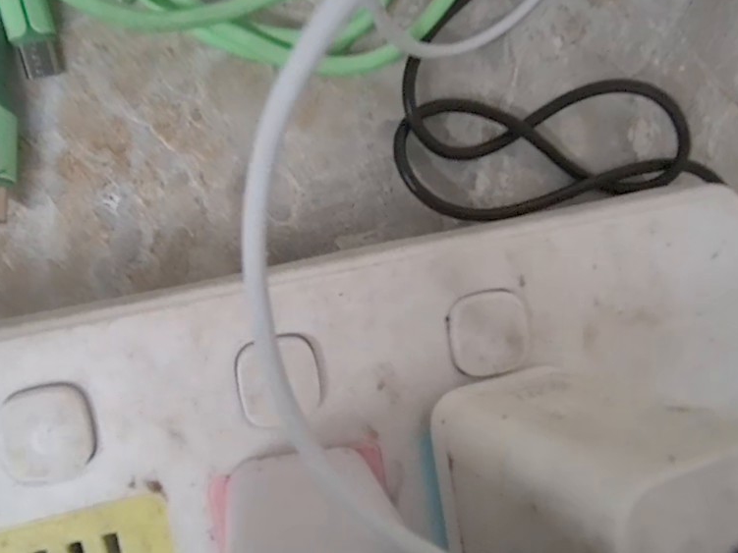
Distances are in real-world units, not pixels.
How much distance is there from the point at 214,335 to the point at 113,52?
0.214ft

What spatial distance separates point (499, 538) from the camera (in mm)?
104

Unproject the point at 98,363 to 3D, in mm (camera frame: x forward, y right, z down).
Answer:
(116, -49, 15)

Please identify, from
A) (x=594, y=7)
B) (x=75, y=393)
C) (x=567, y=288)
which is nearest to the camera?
(x=75, y=393)

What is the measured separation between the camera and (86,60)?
14.2cm

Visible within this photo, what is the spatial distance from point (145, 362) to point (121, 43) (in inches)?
2.67

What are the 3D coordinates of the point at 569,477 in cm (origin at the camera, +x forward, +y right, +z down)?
(8.4, 2.5, 2.4)

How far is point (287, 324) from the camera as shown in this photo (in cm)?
12.3

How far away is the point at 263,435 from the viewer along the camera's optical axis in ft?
0.406

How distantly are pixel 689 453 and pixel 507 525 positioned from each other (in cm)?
3.2

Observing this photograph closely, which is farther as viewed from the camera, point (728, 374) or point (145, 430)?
point (728, 374)

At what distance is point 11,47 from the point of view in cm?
13.8

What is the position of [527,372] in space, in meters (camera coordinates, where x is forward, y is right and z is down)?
(0.130, 0.030, 0.018)

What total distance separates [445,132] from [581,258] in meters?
0.045

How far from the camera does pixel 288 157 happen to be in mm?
152

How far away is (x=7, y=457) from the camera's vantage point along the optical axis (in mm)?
113

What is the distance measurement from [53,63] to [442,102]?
0.085m

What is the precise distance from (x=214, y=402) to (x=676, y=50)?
0.138m

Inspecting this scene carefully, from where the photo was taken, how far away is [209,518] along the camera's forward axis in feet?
0.399

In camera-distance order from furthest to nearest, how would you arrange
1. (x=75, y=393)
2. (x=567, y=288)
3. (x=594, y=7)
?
(x=594, y=7), (x=567, y=288), (x=75, y=393)

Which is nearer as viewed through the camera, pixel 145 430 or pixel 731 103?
pixel 145 430

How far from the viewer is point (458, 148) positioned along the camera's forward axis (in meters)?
0.157

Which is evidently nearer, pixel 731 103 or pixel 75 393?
pixel 75 393
